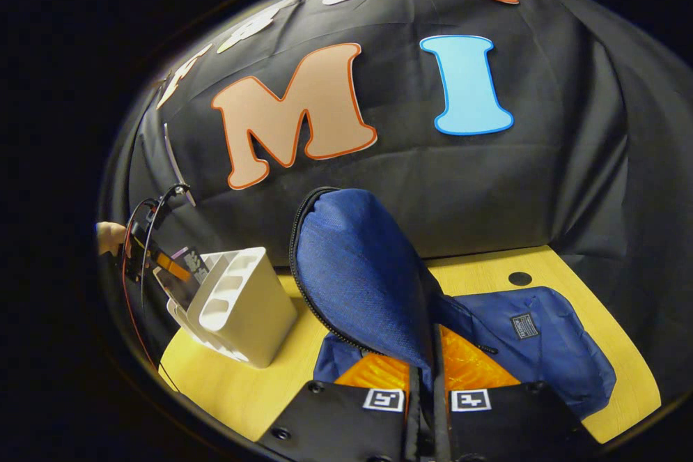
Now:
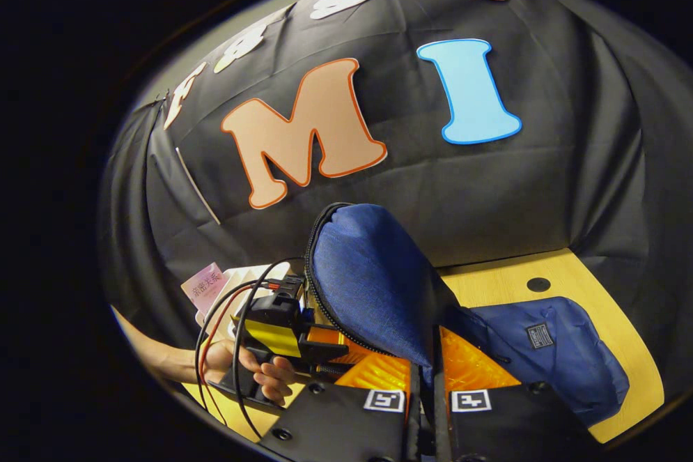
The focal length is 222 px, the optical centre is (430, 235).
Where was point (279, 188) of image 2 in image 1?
[261, 168]
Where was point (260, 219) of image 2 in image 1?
[237, 201]
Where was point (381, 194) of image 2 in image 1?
[366, 179]
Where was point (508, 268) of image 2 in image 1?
[490, 262]
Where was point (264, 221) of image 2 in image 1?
[241, 203]
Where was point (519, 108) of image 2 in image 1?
[513, 105]
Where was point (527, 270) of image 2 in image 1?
[508, 264]
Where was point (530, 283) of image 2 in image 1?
[511, 277]
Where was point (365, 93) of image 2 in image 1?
[362, 77]
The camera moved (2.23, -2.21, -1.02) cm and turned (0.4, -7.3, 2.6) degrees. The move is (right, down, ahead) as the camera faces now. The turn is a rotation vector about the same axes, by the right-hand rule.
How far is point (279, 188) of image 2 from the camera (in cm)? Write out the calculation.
Match in image 1: (261, 168)
Lens distortion: too large to triangulate
Depth by eye ≈ 41.9 cm
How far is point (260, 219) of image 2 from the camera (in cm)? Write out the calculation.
Match in image 1: (237, 201)
Lens distortion: too large to triangulate
Depth by eye ≈ 47.0 cm
